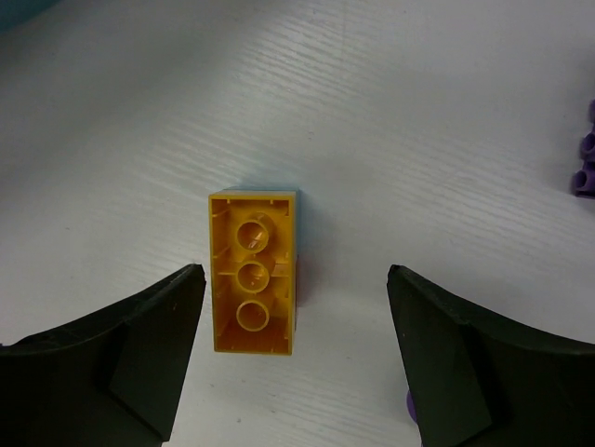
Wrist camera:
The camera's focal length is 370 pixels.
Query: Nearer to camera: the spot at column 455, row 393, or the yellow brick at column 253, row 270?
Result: The spot at column 455, row 393
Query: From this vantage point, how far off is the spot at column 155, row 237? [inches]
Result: About 7.2 inches
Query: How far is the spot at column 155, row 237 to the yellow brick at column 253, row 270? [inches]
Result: About 2.6 inches
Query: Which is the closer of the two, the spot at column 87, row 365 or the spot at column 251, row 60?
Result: The spot at column 87, row 365
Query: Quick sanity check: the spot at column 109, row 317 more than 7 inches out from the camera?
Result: No
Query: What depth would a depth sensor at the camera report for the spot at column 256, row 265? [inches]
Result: About 5.7 inches
